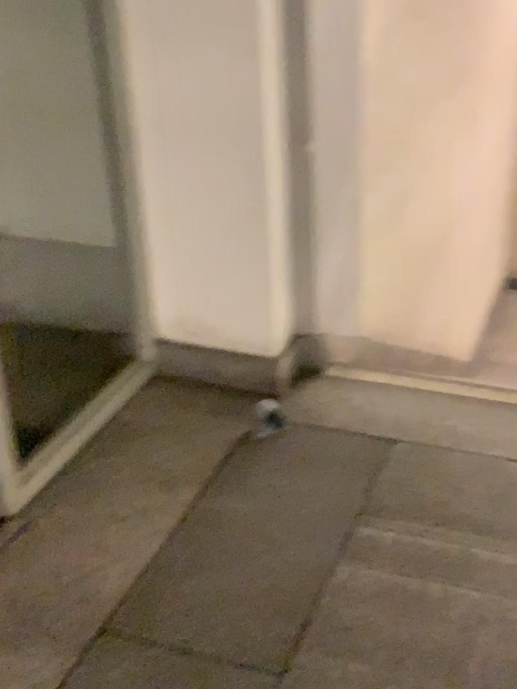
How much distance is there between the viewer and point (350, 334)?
2.99 meters

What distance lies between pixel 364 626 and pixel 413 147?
151 centimetres

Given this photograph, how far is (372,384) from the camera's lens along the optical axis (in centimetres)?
255

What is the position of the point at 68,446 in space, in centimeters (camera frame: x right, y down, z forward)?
(-45, 24, 232)

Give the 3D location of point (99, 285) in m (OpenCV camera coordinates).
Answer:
(-0.46, -0.17, 2.81)

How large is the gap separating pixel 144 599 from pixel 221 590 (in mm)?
147

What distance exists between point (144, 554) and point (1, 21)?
1.41m

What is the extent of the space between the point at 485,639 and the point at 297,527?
48cm

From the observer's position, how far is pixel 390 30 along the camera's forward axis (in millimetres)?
2575

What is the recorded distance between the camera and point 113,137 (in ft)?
8.38

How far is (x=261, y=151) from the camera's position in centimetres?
232

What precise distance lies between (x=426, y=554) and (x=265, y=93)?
112 centimetres

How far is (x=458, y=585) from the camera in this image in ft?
6.18

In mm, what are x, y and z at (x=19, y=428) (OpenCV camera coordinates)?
(-591, 208, 2439)

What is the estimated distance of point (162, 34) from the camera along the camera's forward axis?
7.22 ft

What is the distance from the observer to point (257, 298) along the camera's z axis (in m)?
2.52

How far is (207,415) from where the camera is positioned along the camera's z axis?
249 cm
